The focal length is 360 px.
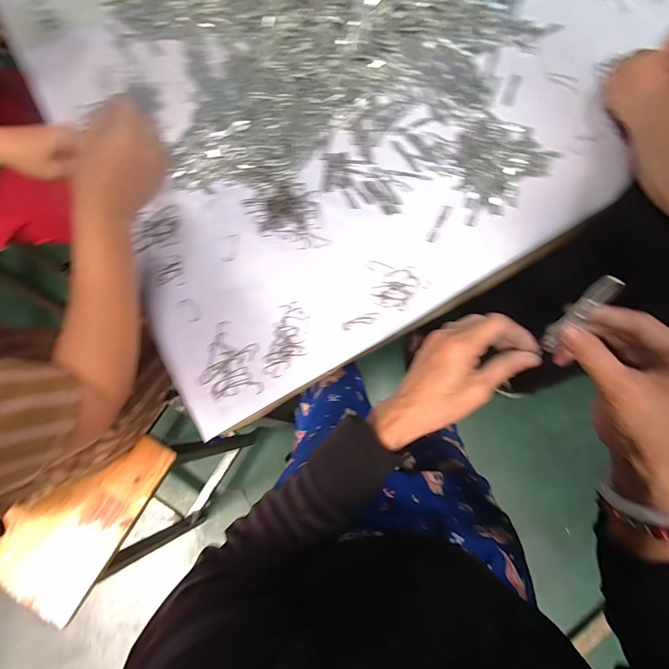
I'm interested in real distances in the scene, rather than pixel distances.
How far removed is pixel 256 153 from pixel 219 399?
0.376 metres

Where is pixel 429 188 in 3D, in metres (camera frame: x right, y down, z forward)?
(0.144, -0.222, 0.539)

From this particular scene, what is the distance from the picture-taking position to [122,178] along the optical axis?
1.132 ft

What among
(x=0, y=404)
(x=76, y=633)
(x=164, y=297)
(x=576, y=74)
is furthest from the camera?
(x=76, y=633)

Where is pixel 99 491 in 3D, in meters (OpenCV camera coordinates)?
(-0.390, 0.261, 0.589)

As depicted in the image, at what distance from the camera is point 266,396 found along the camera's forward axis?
46.2 cm

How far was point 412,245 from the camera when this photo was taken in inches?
20.27

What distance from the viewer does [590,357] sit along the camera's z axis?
0.246m

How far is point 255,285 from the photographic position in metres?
0.502

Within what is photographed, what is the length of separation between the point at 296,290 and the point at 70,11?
689mm

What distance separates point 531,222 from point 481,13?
1.300 ft

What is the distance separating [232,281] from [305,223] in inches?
5.43

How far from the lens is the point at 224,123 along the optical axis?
56.3cm

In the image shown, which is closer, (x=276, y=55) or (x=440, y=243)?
(x=440, y=243)

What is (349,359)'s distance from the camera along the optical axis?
18.82 inches

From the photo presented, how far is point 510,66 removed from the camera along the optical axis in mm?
596

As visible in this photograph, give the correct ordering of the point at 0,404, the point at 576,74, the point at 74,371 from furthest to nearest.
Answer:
the point at 576,74, the point at 74,371, the point at 0,404

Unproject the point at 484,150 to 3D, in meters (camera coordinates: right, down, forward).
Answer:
(0.233, -0.284, 0.550)

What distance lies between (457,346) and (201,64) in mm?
667

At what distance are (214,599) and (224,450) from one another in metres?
0.911

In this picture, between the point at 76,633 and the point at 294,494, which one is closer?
the point at 294,494

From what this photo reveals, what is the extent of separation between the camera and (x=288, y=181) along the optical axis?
0.538 meters

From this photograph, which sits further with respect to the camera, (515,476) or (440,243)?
(515,476)
